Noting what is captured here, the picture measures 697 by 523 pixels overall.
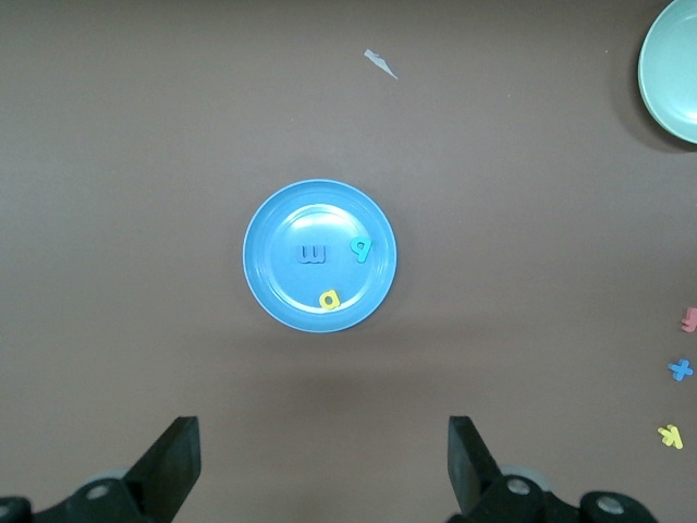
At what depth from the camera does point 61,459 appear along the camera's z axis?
59.0 centimetres

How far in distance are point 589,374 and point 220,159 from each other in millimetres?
579

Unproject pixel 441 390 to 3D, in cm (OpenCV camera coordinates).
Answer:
(12.3, 17.0, 57.8)

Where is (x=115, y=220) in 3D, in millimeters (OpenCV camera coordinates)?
(-318, -62, 565)

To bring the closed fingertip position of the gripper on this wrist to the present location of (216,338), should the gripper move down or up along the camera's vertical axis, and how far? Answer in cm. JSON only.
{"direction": "down", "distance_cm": 3.6}

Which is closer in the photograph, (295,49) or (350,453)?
(295,49)

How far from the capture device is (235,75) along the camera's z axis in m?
0.550

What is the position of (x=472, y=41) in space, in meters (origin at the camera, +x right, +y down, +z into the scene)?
(0.156, -0.292, 0.545)

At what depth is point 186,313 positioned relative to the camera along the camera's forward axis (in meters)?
0.573

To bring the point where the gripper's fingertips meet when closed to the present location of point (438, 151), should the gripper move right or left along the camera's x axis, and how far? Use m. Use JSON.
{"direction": "right", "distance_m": 0.124}

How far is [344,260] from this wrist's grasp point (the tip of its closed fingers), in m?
0.403

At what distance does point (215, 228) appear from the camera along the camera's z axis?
565mm

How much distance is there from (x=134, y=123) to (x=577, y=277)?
627 mm

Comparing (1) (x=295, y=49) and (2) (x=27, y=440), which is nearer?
(1) (x=295, y=49)

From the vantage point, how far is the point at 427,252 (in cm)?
56.5

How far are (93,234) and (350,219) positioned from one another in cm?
34.8

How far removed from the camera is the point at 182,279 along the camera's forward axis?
0.570m

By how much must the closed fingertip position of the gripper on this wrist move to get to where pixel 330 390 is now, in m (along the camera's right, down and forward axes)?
(-0.019, 0.108, 0.415)

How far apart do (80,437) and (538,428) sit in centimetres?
64.1

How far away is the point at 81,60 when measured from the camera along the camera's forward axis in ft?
1.804

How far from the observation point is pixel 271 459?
58.7 centimetres

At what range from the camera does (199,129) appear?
55.5cm

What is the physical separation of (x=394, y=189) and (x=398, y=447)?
35.5 centimetres

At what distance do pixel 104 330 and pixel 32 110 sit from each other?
30.7cm
